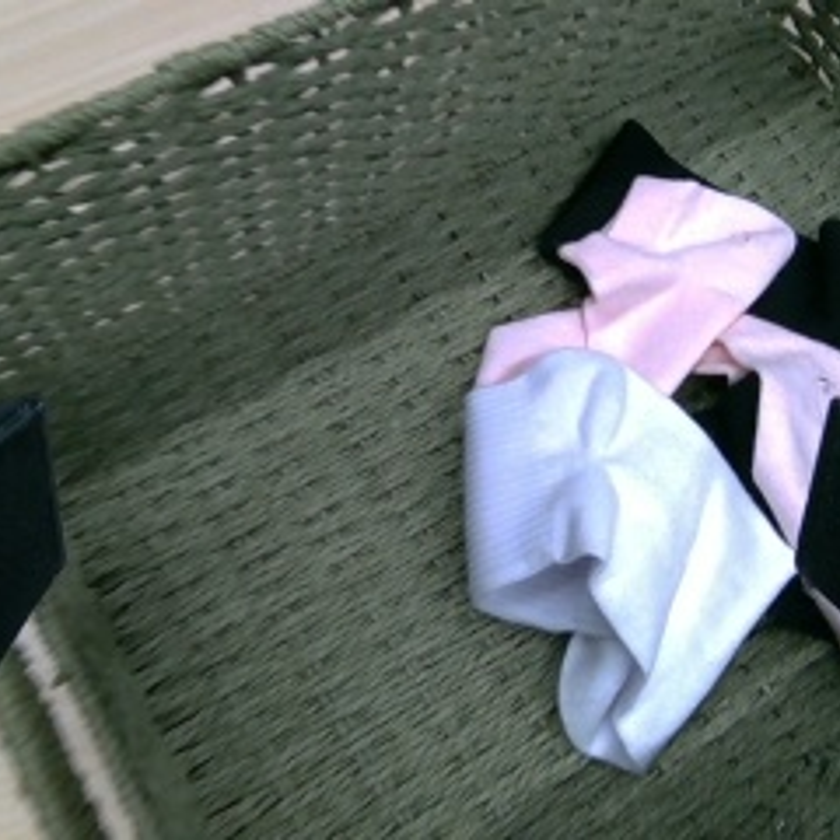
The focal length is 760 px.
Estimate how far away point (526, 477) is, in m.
0.246
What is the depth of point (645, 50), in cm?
30.7
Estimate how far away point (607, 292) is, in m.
0.281
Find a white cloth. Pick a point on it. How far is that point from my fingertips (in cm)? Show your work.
Where the fingertips would meet: at (445, 434), depth ≈ 11.2 cm
White cloth: at (628, 551), depth ≈ 22.8 cm
Ahead = object depth - fingertip depth = 22.8 - 11.2 = 11.6 cm
Right of the fingertips ≈ 6.5 cm
Down from the fingertips ≈ 3.7 cm
Straight-line distance = √(ahead² + right² + down²) = √(11.6² + 6.5² + 3.7²) = 13.8 cm
